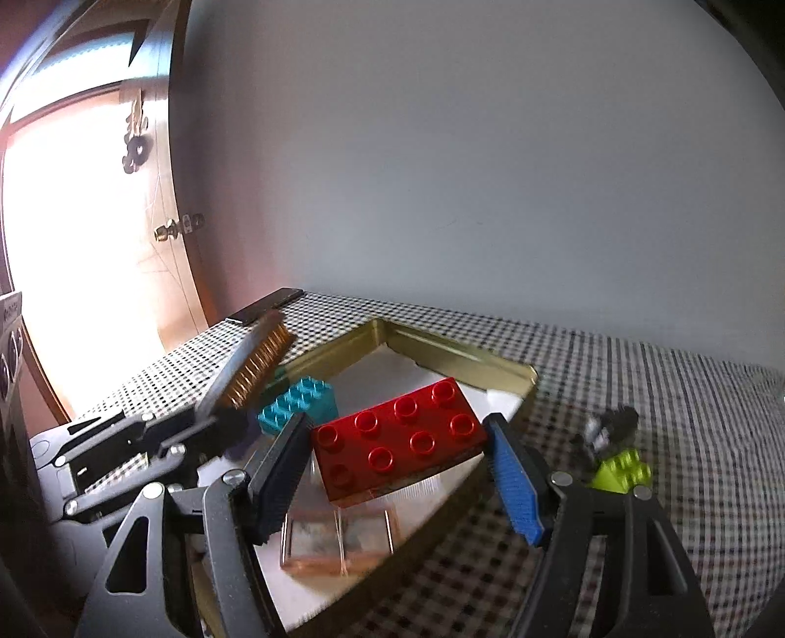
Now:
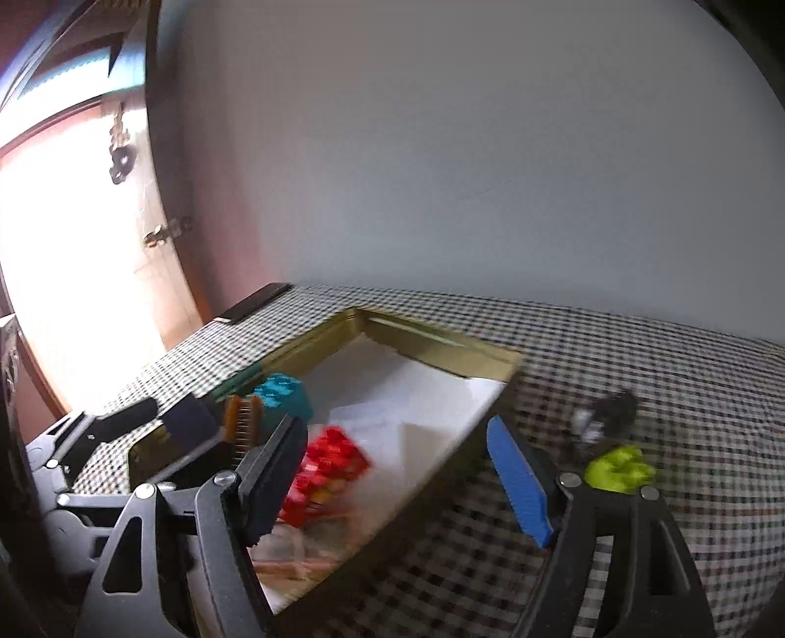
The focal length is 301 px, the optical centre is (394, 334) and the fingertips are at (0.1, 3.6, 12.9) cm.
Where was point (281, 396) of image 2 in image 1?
[311, 399]
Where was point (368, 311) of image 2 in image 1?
[391, 323]
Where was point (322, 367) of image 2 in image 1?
[345, 374]
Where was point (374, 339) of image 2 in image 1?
[394, 350]
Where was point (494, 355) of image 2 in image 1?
[511, 371]
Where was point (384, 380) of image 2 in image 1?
[405, 389]
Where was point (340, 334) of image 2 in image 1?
[363, 343]
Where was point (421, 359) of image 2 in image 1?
[439, 371]
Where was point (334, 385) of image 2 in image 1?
[358, 391]
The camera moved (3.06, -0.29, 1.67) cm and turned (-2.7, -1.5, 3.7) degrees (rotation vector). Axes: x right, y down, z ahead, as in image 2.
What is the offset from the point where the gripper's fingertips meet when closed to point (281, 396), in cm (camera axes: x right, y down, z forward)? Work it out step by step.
Match in image 1: (311, 399)
Lens distortion: too large to triangulate
Depth by eye: about 21.0 cm
Right of the camera: about -8.4 cm
Down from the camera: about 4.6 cm
Offset = (right, down, depth) - fingertips = (-8.4, 4.6, 21.0) - (0.1, 3.6, 12.9) = (-8.5, 1.0, 8.1) cm
If I closed now, would that point be between the fingertips? no
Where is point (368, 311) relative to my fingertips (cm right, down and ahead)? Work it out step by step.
Match in image 1: (391, 323)
Lens distortion: small
With the camera's turn undone = (391, 323) rotated by (2.7, 1.5, -3.7) degrees = (398, 309)
Shift in x = 398 - 368 = 30 px
Pixels from centre = 398 - 394 = 4 px
Depth = (focal length * move right - pixels from centre * move ahead) / shift = (301 * 3.06 - 4 * 1.67) / 30 = (921.06 - 6.68) / 30 = 914.38 / 30 = 30.5 cm
Right of the camera = (x - centre x) * depth / focal length = (368 - 394) * 30.5 / 301 = -2.6 cm
Down from the camera = (y - centre y) * depth / focal length = (311 - 334) * 30.5 / 301 = -2.3 cm
Offset = (right, down, depth) - fingertips = (-2.6, -2.3, 30.5) - (0.1, 3.6, 12.9) = (-2.7, -5.9, 17.6) cm
If I closed now, would that point be between the fingertips? no
